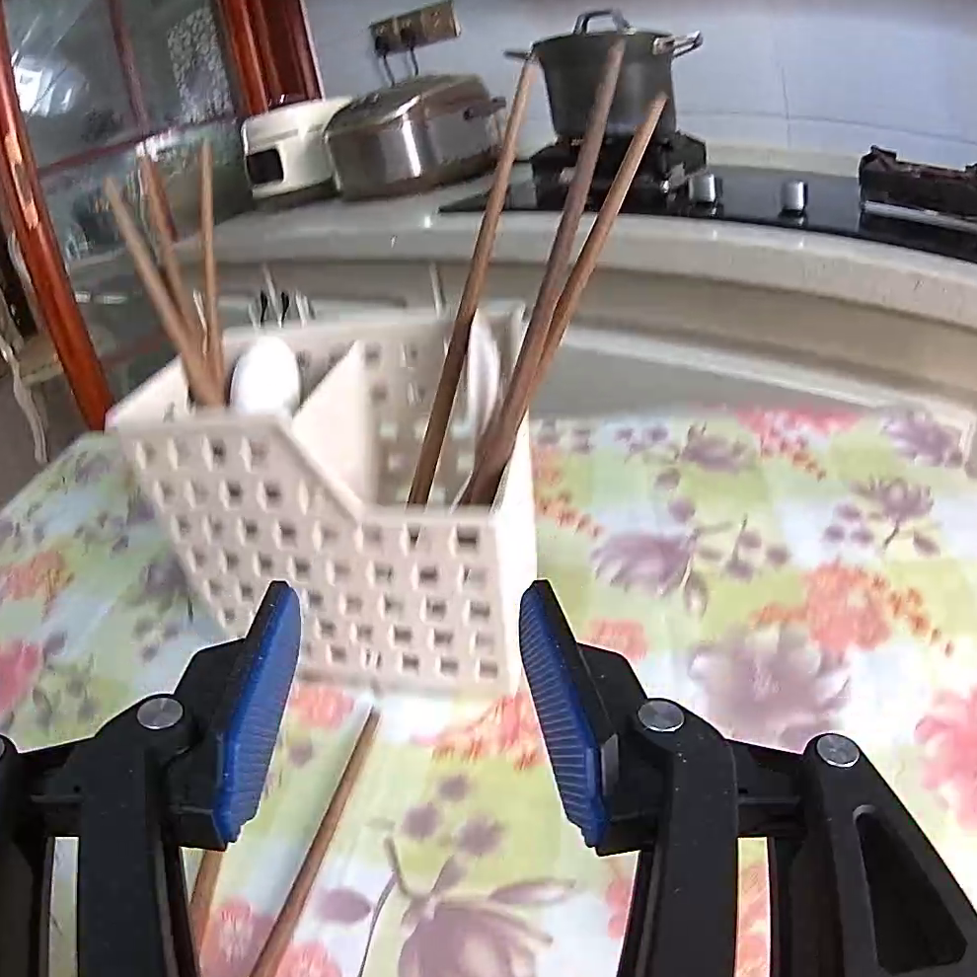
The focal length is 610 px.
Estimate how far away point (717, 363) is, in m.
0.563
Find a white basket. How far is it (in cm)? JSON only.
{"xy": [411, 593], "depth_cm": 22.1}
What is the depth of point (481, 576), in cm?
20.7
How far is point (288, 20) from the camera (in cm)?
131.0
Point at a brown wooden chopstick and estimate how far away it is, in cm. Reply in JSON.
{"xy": [432, 442], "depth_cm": 24.4}
